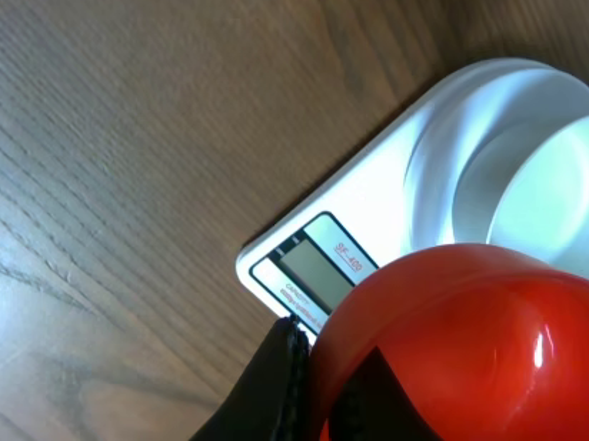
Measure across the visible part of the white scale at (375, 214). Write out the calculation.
Physical size ≈ 20.3 cm
Edge pixels: (273, 310), (554, 70)
Size in the image = √((554 − 273)² + (310 − 70)²) = 370 px
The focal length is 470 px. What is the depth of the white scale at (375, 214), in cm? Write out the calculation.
Depth = focal length × physical size / size in the image = 470 × 20.3 / 370 = 25.8 cm
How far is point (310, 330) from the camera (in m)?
0.275
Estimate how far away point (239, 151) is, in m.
0.244
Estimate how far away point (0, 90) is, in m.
0.201
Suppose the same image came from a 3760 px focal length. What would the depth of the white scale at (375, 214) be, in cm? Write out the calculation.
Depth = focal length × physical size / size in the image = 3760 × 20.3 / 370 = 206.3 cm
